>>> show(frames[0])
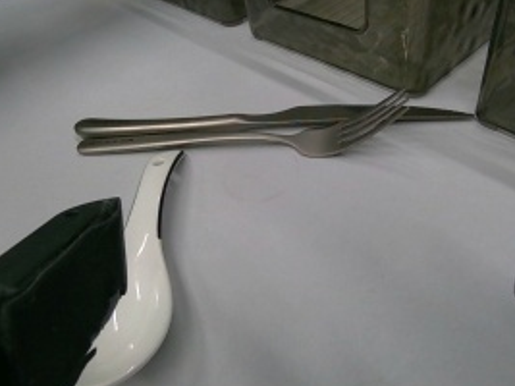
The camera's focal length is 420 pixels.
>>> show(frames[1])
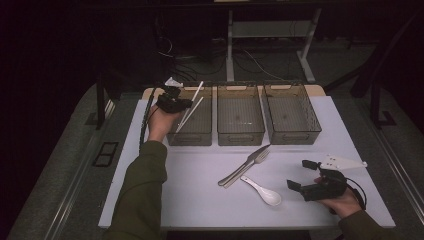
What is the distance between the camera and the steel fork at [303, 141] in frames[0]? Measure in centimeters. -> Judging by eye, the steel fork at [303, 141] in frames[0] is 21.9 centimetres from the camera.
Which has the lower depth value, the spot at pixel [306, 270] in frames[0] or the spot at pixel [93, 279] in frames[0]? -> Checking the spot at pixel [306, 270] in frames[0] against the spot at pixel [93, 279] in frames[0], the one with less depth is the spot at pixel [93, 279] in frames[0].
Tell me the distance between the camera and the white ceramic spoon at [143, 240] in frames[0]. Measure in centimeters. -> The distance between the lens and the white ceramic spoon at [143, 240] in frames[0] is 18.2 centimetres.
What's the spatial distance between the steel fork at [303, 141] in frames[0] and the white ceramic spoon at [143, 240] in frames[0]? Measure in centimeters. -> The Euclidean distance from the steel fork at [303, 141] in frames[0] to the white ceramic spoon at [143, 240] in frames[0] measures 9.4 centimetres.
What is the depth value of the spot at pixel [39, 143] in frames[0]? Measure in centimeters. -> The scene depth at the spot at pixel [39, 143] in frames[0] is 27.3 centimetres.
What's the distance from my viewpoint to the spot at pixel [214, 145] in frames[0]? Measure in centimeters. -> The z-distance from the camera to the spot at pixel [214, 145] in frames[0] is 23.6 centimetres.
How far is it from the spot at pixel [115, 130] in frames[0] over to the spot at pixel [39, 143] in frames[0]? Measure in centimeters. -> The Euclidean distance from the spot at pixel [115, 130] in frames[0] to the spot at pixel [39, 143] in frames[0] measures 5.6 centimetres.
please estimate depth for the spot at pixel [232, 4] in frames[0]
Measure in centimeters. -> The estimated depth of the spot at pixel [232, 4] in frames[0] from the camera is 32.4 centimetres.
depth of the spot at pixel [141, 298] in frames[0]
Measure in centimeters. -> From the lens, the spot at pixel [141, 298] in frames[0] is about 16.9 centimetres away.
